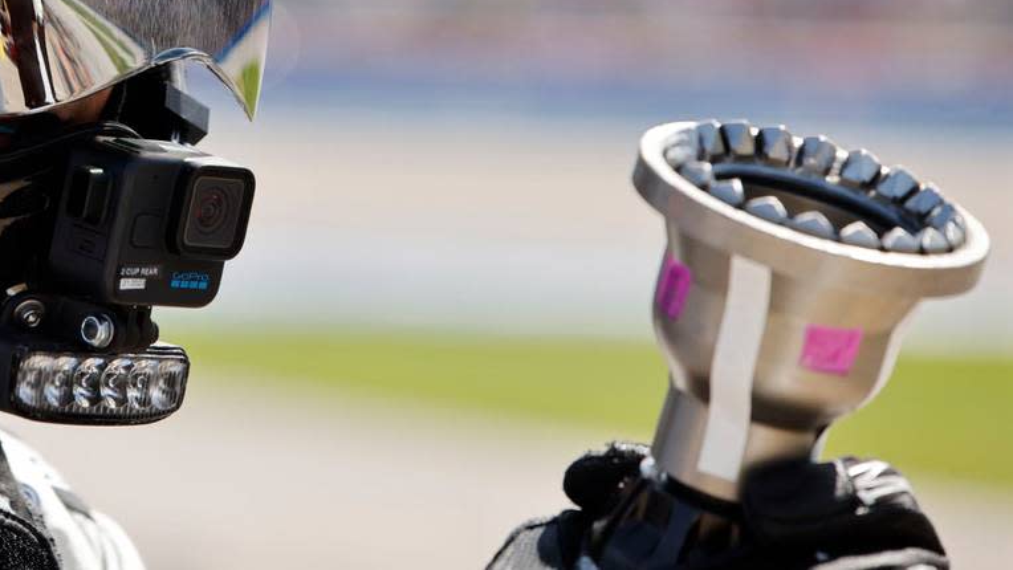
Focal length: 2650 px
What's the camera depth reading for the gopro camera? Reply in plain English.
The camera sees the gopro camera at a depth of 95.8 cm.

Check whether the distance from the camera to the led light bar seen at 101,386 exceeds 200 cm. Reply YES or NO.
NO

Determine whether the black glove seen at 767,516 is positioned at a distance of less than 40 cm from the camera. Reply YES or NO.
NO

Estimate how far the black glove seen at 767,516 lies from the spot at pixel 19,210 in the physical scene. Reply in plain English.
Going straight from the spot at pixel 19,210 to the black glove seen at 767,516 covers 29.5 cm.

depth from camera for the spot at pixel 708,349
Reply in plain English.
The z-distance from the camera to the spot at pixel 708,349 is 87.1 cm.

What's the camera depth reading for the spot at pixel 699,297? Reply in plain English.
The spot at pixel 699,297 appears at a camera distance of 87.1 cm.

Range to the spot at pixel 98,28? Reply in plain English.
From the viewpoint of this photo, the spot at pixel 98,28 is 96.5 cm away.

